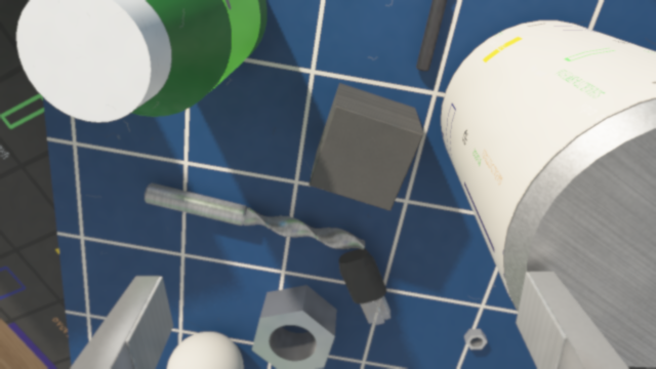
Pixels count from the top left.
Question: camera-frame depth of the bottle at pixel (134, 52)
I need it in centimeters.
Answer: Approximately 10.6 cm.

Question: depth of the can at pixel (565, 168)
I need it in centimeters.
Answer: Approximately 10.1 cm.

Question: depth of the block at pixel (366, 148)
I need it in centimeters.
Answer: Approximately 18.0 cm.

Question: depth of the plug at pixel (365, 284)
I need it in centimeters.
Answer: Approximately 23.6 cm.

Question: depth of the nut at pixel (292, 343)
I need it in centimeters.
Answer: Approximately 26.0 cm.

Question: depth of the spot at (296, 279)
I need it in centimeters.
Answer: Approximately 25.2 cm.

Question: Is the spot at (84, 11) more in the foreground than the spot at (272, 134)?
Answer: Yes.

